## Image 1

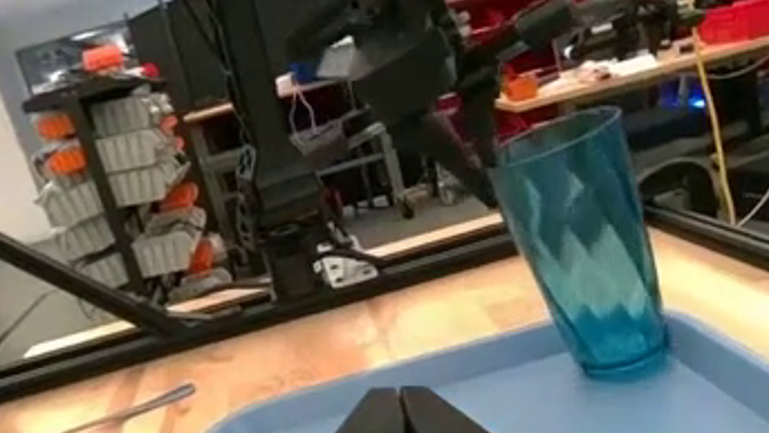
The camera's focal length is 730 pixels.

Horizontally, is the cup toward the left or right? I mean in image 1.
Right.

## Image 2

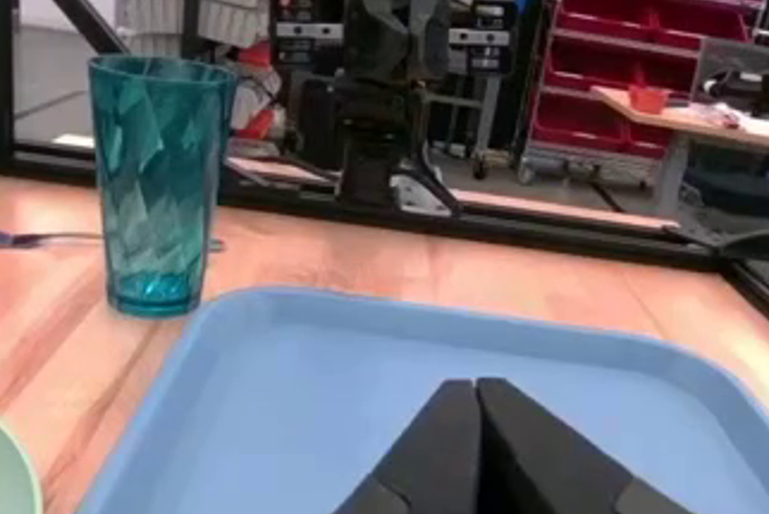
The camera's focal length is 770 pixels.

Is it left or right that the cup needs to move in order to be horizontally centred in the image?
Right.

